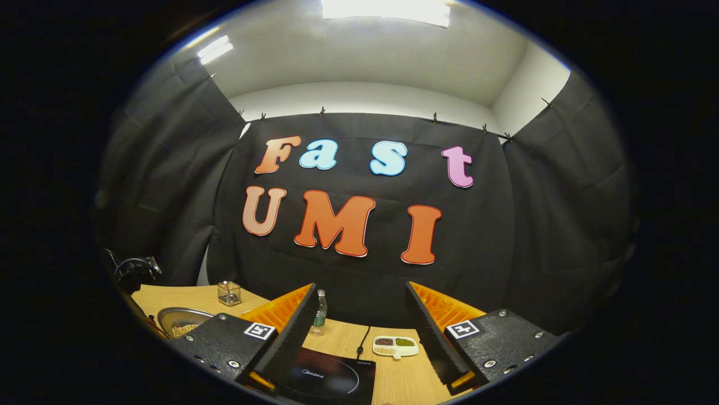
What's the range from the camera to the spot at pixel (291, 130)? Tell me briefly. Depth: 985 mm.
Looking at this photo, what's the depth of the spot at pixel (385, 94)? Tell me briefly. 1787 mm or so.
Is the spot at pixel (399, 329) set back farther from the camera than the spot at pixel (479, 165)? No.
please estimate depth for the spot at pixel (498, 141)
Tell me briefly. Roughly 859 mm from the viewpoint.
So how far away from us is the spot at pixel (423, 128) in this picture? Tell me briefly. Approximately 918 mm.
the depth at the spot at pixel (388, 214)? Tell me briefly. 790 mm from the camera.
